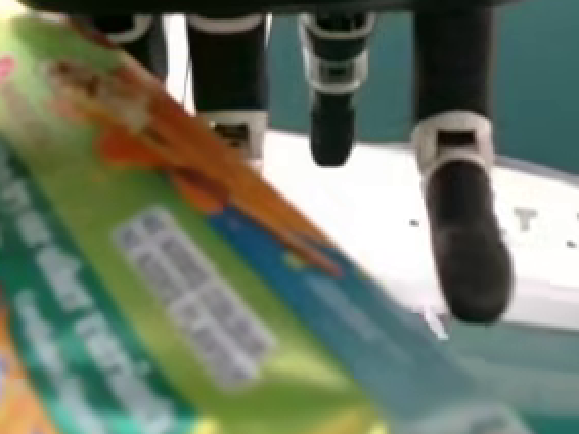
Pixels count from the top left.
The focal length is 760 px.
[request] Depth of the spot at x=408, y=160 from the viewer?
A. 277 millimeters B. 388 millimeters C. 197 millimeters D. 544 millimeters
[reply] D
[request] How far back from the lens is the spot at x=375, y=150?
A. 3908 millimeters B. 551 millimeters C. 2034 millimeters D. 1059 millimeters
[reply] B
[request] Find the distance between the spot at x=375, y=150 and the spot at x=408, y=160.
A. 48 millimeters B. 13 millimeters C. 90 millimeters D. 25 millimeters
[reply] D
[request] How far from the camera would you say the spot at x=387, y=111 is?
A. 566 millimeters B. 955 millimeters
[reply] A
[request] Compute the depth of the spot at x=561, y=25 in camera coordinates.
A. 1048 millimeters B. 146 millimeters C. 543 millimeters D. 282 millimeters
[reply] C
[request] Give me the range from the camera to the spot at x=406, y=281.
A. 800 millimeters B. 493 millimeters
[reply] B
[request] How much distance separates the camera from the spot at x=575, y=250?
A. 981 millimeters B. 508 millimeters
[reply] B
